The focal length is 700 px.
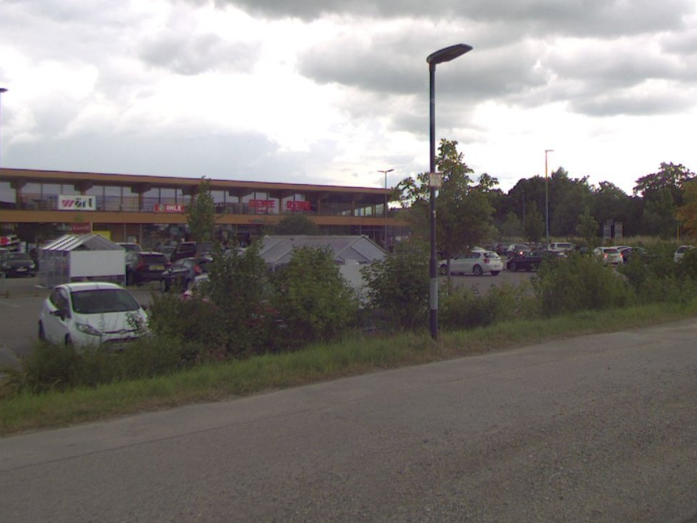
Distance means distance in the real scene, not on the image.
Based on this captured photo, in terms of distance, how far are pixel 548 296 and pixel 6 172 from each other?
60715 mm

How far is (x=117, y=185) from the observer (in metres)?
73.7

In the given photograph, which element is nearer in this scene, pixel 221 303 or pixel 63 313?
pixel 221 303

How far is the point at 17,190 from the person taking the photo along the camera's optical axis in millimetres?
68075

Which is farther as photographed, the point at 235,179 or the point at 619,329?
the point at 235,179

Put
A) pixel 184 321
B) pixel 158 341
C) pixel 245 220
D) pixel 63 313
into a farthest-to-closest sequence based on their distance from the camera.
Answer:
1. pixel 245 220
2. pixel 63 313
3. pixel 184 321
4. pixel 158 341

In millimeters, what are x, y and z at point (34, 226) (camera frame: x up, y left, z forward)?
(3350, 29808, 69114)

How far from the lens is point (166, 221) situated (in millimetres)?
67709

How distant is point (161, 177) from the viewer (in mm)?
73538

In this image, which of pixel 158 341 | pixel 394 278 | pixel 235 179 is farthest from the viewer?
pixel 235 179

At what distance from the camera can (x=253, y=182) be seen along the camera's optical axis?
79.8 meters

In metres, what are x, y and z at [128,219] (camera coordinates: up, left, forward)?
(3.79, 19.94, 65.43)

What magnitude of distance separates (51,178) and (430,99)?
2638 inches

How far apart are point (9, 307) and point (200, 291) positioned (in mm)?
15318

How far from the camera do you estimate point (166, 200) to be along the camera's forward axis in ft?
251

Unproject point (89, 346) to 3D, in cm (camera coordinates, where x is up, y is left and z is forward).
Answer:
(-130, 415, 1175)

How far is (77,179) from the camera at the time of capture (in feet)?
233

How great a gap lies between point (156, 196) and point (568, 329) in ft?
228

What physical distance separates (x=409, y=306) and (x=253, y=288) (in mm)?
3003

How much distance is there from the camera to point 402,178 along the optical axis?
1687 centimetres

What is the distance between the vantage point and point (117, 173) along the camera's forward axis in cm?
7089

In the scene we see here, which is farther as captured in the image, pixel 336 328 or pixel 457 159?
pixel 457 159

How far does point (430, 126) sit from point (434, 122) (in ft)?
0.43
